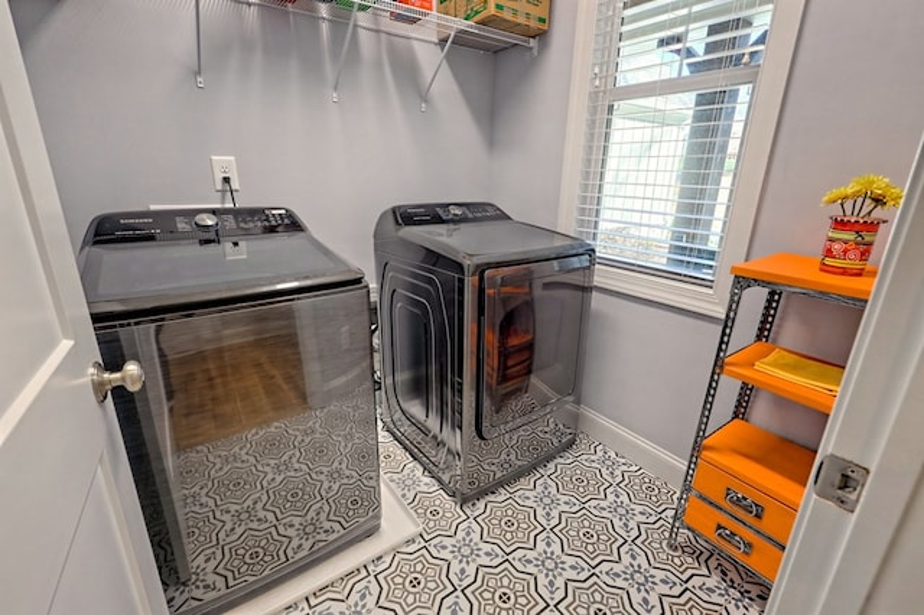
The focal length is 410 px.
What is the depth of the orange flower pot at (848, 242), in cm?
101.5
